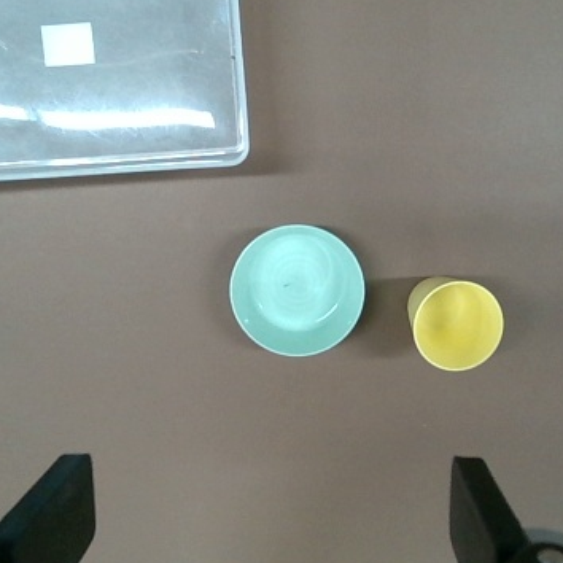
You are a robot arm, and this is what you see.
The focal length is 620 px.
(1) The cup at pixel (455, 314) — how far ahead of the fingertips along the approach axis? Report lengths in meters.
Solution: 0.419
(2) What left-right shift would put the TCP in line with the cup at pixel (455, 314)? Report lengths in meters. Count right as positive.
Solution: 0.147
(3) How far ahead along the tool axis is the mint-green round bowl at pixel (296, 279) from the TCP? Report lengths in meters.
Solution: 0.425
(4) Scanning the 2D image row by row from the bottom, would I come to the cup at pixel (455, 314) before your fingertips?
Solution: no
